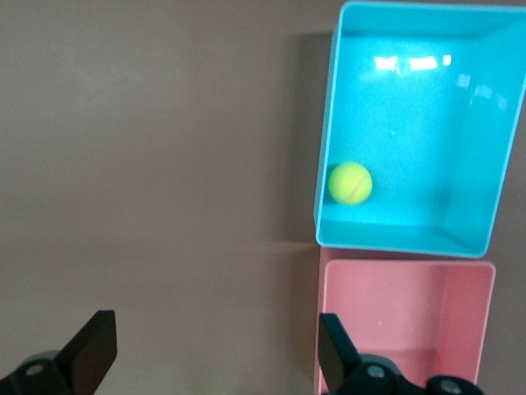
How much reach is still needed along the approach axis to get level with the cyan bin at (490, 158)?
roughly 11.2 in
Estimate the sideways and vertical offset of the cyan bin at (490, 158) from the gripper's line of sight.
13.1 in right, then 2.9 in up
Along the gripper's pointing direction, how far is the fingertip plane from the ball at (349, 183)?
roughly 13.0 in
Which side would I find the ball at (349, 183) on relative to my fingers, left or right?
right
